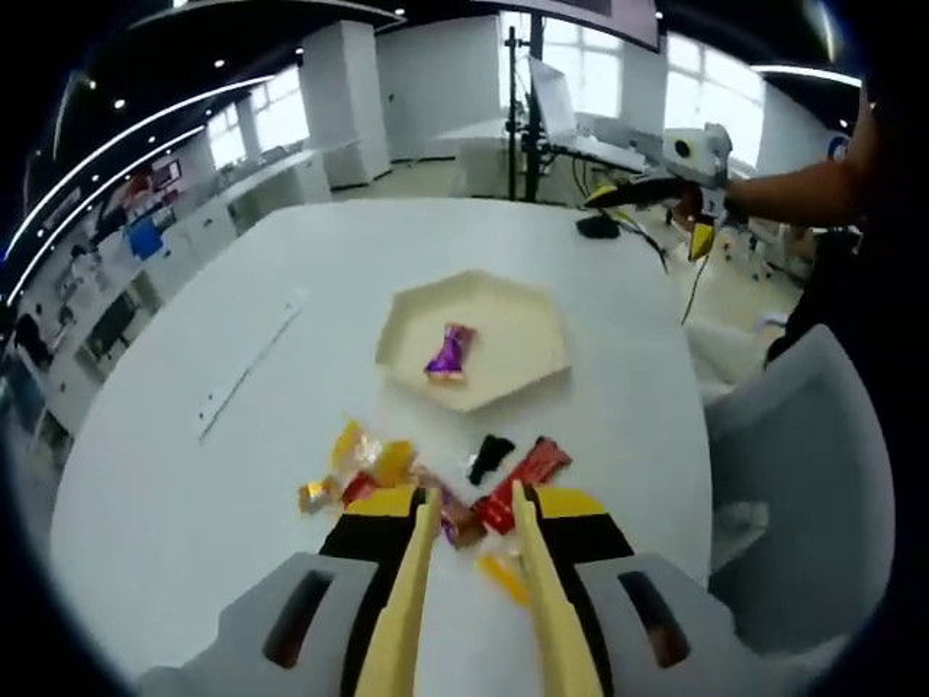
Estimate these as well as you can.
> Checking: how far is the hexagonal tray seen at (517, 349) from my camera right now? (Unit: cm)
34.5 centimeters.
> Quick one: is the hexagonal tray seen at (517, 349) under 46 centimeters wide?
Yes
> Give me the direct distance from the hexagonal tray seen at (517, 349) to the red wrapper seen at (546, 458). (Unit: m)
That's roughly 0.137 meters.
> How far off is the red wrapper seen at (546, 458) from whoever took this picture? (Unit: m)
Looks like 0.246 meters.
